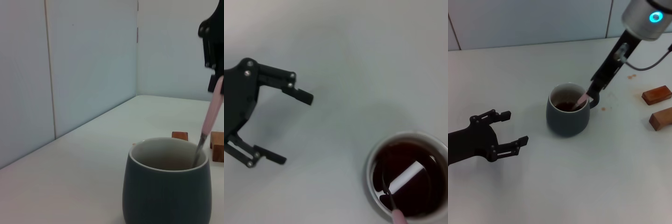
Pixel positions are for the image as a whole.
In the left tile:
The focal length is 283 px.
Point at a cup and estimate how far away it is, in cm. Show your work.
Pixel: (166, 186)
Endpoints: (124, 180), (210, 180)
Size in pixels = 210 − 124 = 86 px
Real size ≈ 8.1 cm
Depth = focal length × real size / size in pixels = 283 × 8.1 / 86 = 26.7 cm
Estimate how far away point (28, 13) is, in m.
0.438
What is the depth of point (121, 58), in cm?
75.3
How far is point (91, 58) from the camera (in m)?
0.614
